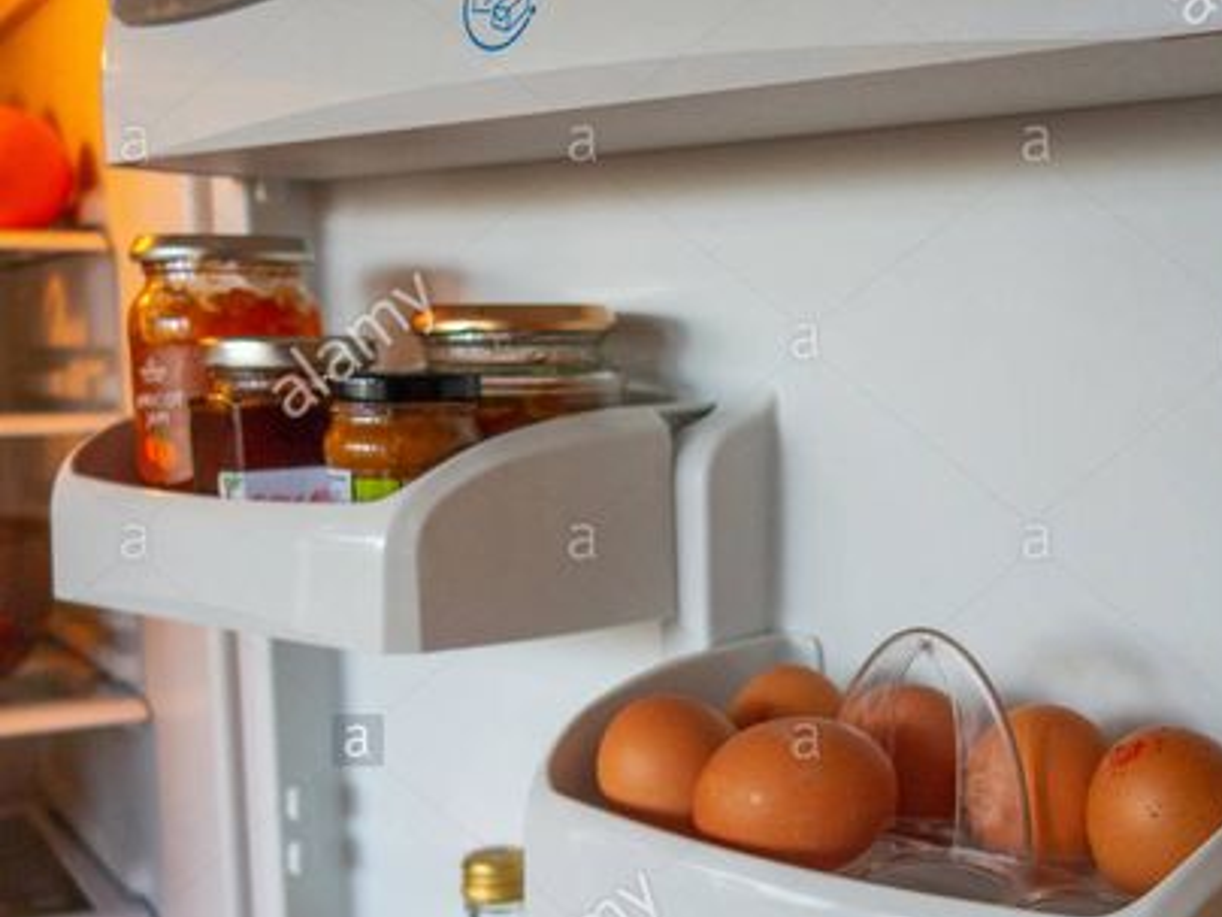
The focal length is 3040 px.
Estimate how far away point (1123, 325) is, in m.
1.00
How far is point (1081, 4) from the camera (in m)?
0.86
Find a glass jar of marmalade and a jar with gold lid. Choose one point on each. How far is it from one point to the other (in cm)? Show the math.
Glass jar of marmalade: pixel (204, 316), depth ≈ 115.9 cm
Jar with gold lid: pixel (524, 358), depth ≈ 109.8 cm
Offset in the image plane ≈ 12.8 cm
Depth offset = 115.9 − 109.8 = 6.1 cm
Straight-line distance = √(offset in the image plane² + depth offset²) = √(12.8² + 6.1²) = 14.2 cm
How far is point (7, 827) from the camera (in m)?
1.59
